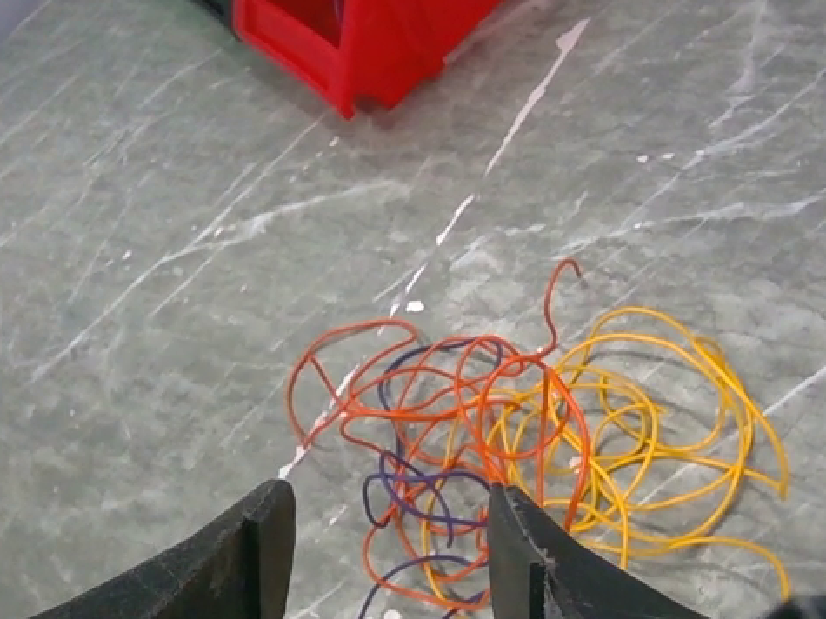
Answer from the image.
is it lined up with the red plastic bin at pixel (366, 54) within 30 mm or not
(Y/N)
N.
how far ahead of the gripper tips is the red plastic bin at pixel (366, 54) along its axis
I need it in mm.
291
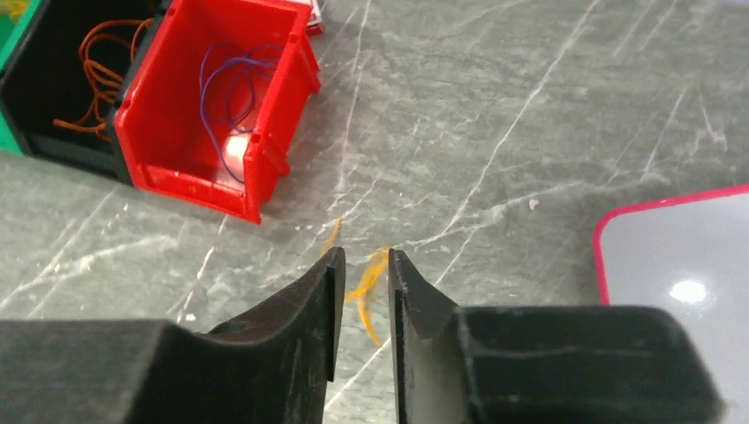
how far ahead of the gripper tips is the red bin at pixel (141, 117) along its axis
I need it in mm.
175
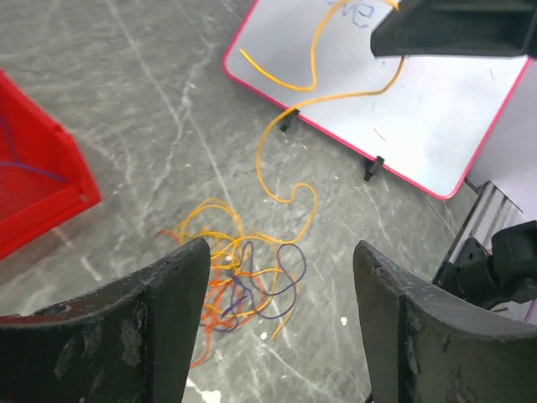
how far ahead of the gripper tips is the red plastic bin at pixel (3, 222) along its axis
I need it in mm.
91
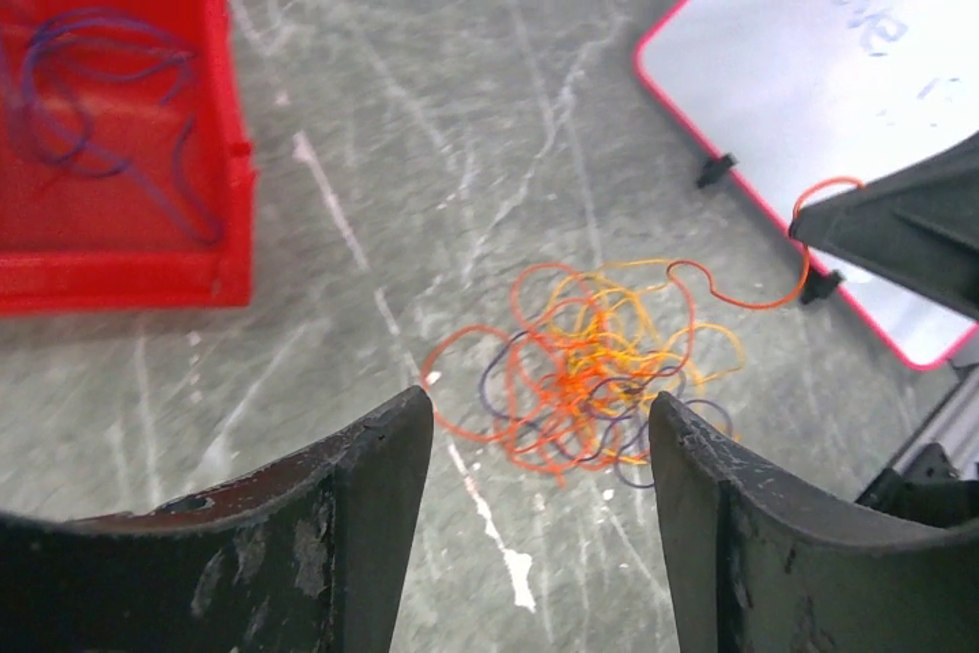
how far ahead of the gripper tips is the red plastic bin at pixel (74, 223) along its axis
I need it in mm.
140
